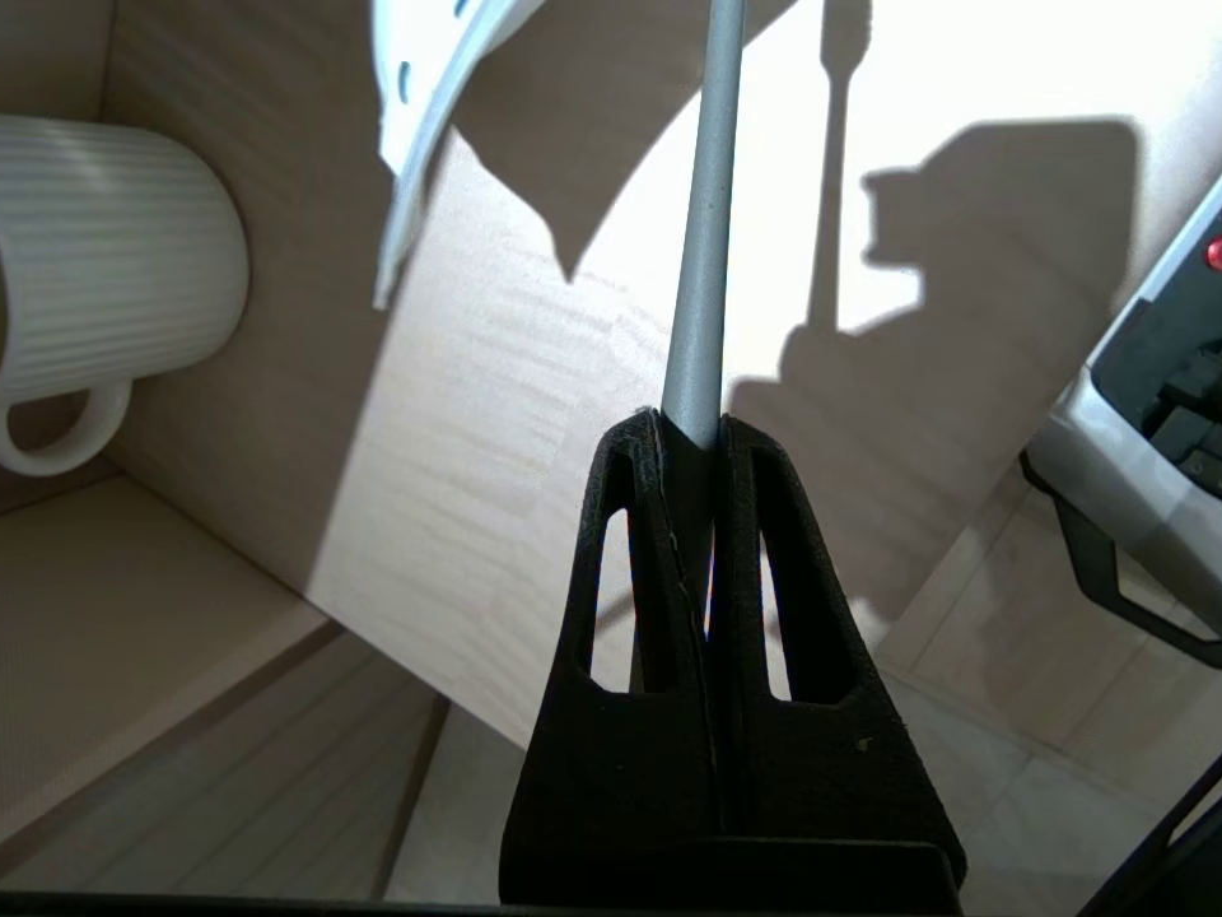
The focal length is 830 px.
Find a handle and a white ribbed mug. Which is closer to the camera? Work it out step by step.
Handle: pixel (51, 460), depth: about 30.4 cm
White ribbed mug: pixel (29, 243), depth: about 23.4 cm
Depths: 23.4 < 30.4
Answer: white ribbed mug
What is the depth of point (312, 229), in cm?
29.9
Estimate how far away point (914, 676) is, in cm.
104.5
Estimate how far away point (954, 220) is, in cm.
22.3
